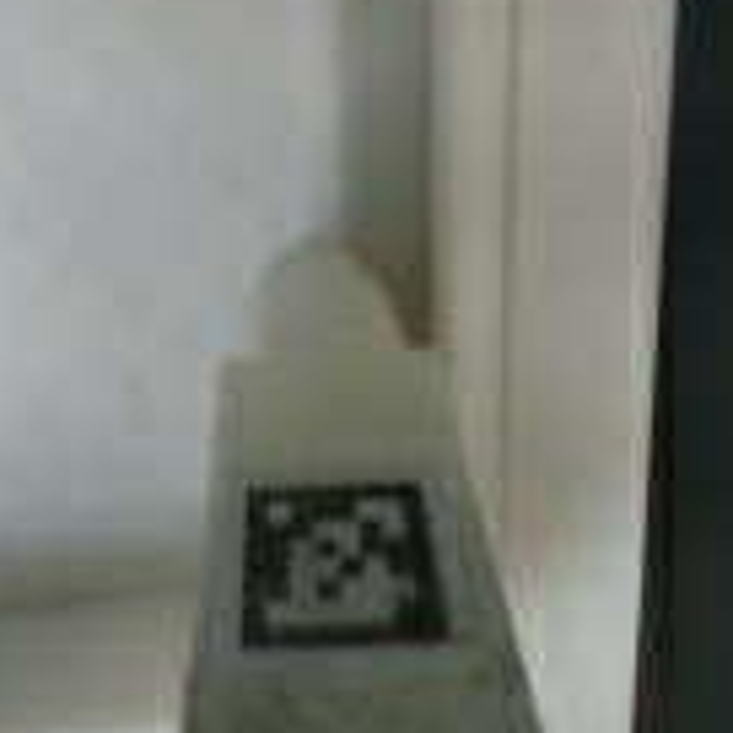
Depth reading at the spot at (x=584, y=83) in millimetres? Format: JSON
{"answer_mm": 117}
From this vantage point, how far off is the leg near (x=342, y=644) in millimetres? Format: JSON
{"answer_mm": 73}
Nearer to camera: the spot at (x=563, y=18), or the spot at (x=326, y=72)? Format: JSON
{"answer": "spot at (x=563, y=18)"}
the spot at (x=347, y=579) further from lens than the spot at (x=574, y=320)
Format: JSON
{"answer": false}
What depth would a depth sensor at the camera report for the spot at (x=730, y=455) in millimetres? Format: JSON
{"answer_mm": 161}
